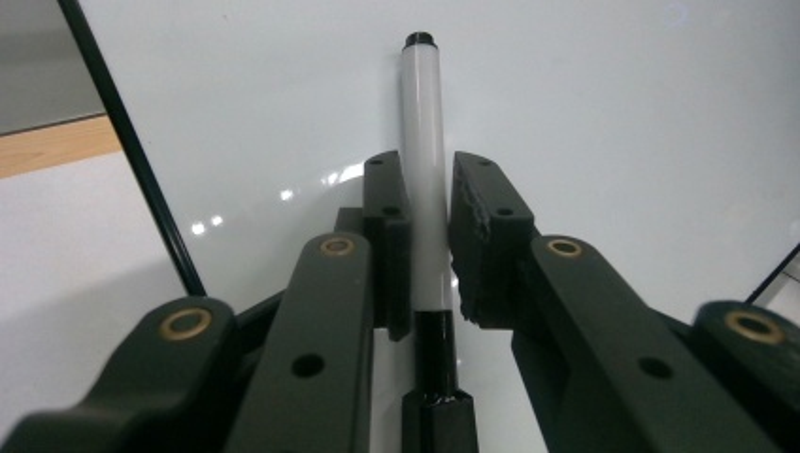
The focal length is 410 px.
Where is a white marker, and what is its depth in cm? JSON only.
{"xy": [423, 140], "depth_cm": 10.8}
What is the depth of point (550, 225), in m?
0.14
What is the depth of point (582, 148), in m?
0.15
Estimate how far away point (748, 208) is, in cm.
19.6
